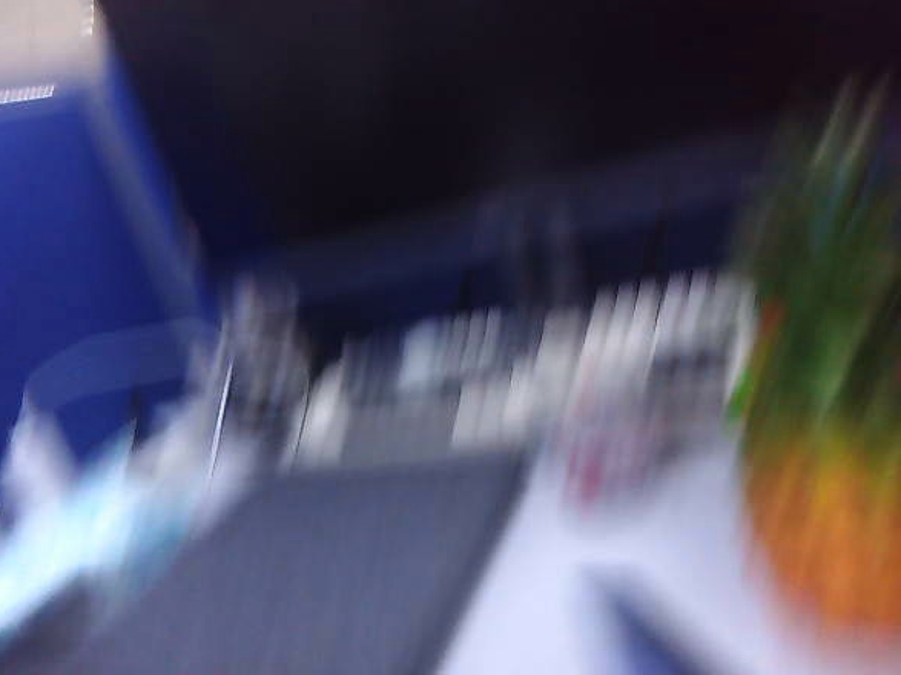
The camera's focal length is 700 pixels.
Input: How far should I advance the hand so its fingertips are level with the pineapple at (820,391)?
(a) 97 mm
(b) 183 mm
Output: (b) 183 mm
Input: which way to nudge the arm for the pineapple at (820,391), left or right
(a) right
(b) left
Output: (a) right
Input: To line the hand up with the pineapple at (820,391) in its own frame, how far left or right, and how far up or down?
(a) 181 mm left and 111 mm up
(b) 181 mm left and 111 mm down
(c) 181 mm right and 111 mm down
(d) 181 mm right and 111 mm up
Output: (c) 181 mm right and 111 mm down
